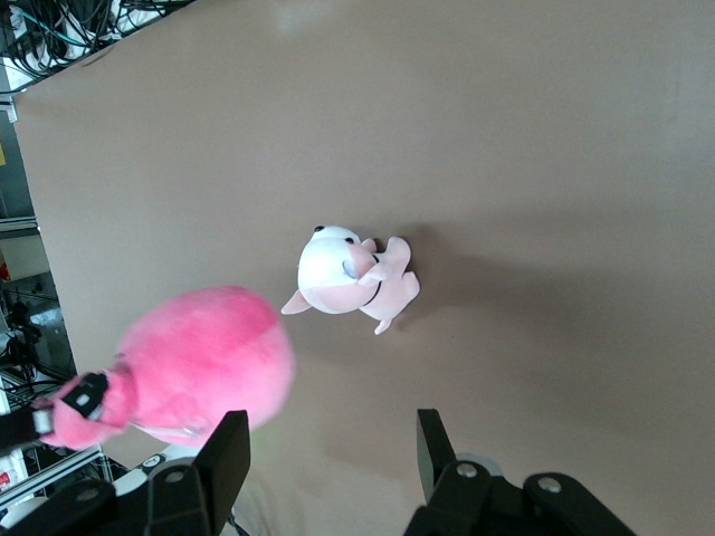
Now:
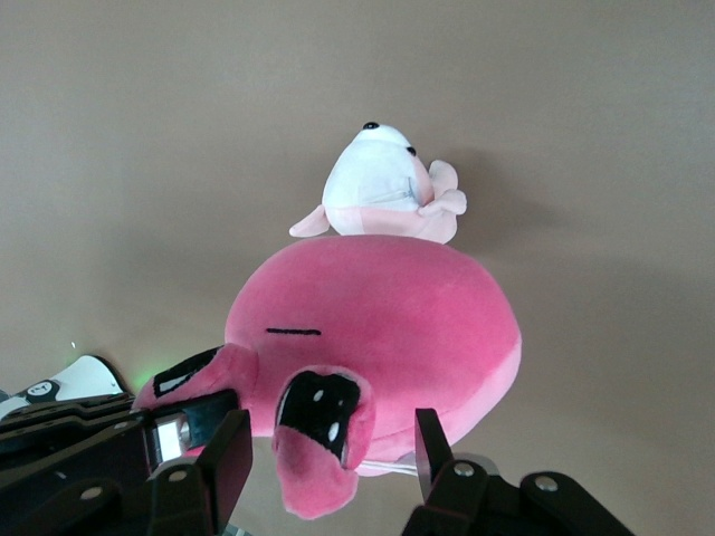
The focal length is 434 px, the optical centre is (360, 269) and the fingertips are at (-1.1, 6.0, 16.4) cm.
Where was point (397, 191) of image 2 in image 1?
[338, 272]
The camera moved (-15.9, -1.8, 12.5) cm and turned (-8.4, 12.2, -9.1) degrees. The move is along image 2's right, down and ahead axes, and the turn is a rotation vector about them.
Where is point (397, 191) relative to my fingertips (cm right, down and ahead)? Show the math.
In image 1: (338, 272)
Lens distortion: small
Corrected for the turn = (338, 272) rotated by (8.4, -12.2, 9.1) degrees = (247, 196)
Shift in x = 247 - 397 = -150 px
Pixels from centre = 247 - 360 = -113 px
Depth = (focal length * move right - pixels from centre * move ahead) / shift = (434 * (-15.9) - (-113) * 12.5) / (-150) = (-6900.6 - (-1412.5)) / (-150) = -5488.1 / (-150) = 36.6 cm
Right of the camera = (x - centre x) * depth / focal length = (397 - 360) * 36.6 / 434 = 3.1 cm
Down from the camera = (y - centre y) * depth / focal length = (191 - 269) * 36.6 / 434 = -6.6 cm
Offset = (right, down, depth) - fingertips = (3.1, -6.6, 36.6) - (-1.1, 6.0, 16.4) = (4.2, -12.6, 20.2) cm
Between the fingers? no
